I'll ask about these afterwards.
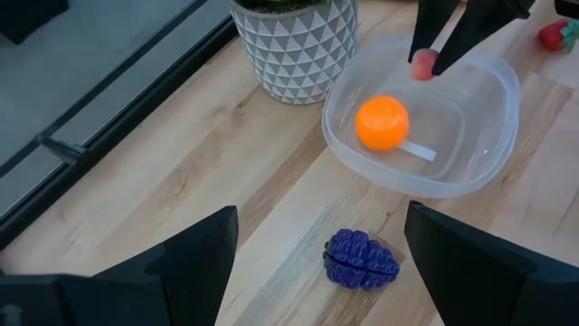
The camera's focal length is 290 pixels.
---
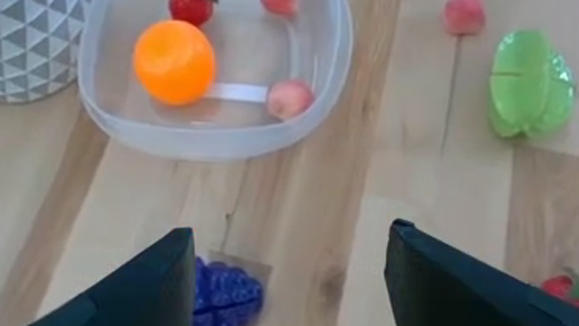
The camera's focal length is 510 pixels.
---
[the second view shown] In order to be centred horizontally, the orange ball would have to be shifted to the right.
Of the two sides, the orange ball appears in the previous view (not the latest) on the right.
